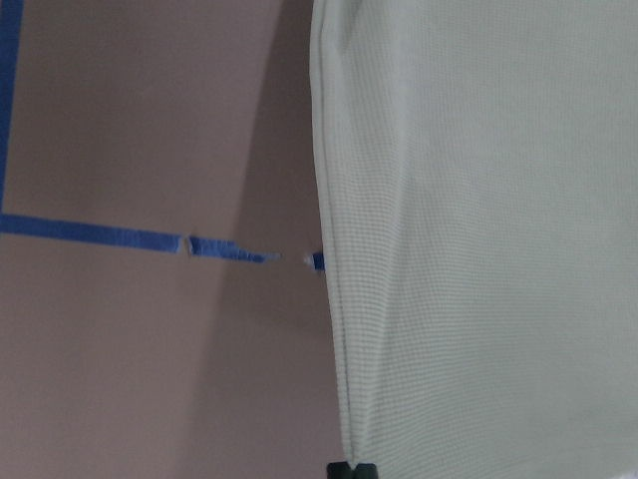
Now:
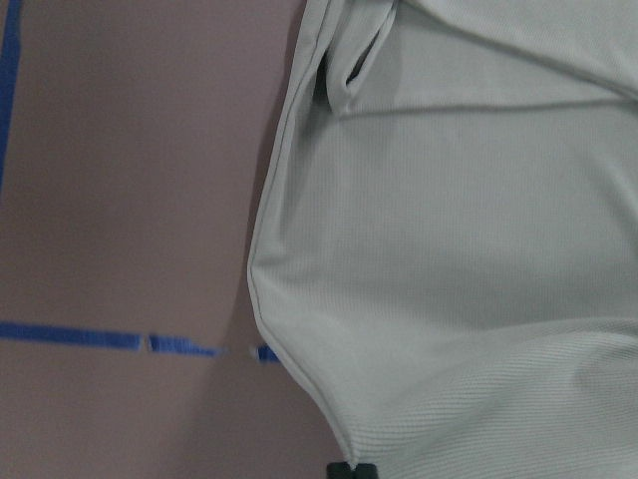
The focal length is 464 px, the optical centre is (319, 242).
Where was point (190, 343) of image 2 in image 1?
[236, 247]
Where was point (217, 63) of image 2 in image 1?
out of view
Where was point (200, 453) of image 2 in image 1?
[248, 373]
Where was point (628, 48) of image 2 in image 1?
out of view
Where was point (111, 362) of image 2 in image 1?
[146, 266]
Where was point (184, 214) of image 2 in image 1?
[228, 93]
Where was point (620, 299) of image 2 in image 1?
out of view
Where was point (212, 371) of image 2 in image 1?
[261, 280]
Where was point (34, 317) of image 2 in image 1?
[58, 211]
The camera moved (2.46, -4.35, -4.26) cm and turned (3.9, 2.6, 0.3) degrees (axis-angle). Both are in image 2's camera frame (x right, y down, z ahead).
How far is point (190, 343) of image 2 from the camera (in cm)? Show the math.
Same point in image 1: (236, 247)
Lens distortion: small
Without the rotation = (236, 247) rotated by (-3.9, -2.6, -0.3) degrees = (214, 279)
Parallax in y = 279 - 343 = -64 px
Pixels from centre = 279 - 242 = 37 px
Depth = (focal length * move down - pixels from centre * move ahead) / parallax = (464 * (-4.35) - 37 * (-4.26)) / (-64) = (-2018.4 - (-157.62)) / (-64) = -1860.78 / (-64) = 29.1 cm
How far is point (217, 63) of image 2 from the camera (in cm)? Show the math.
Same point in image 1: out of view, so can't triangulate
Depth by eye ≈ 29.0 cm
